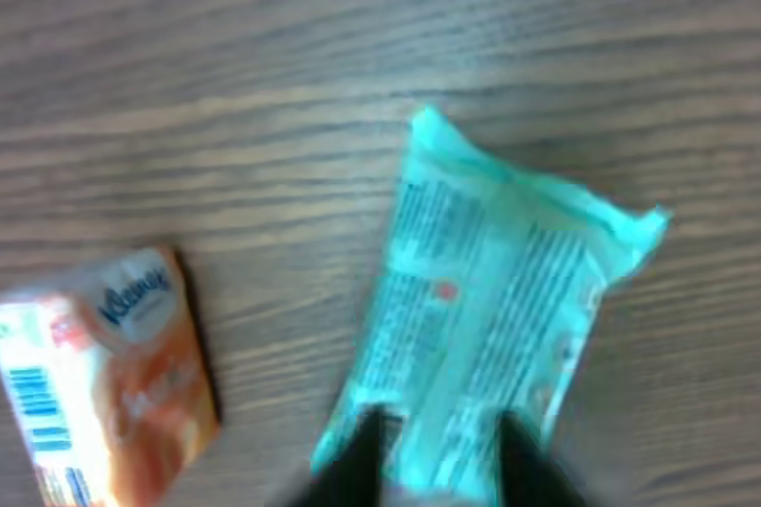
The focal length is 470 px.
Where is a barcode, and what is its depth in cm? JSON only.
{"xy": [46, 431], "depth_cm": 12.2}
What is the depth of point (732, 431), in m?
0.176
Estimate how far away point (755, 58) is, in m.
0.147
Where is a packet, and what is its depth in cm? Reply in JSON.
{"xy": [91, 333], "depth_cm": 12.1}
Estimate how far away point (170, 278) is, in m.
0.156
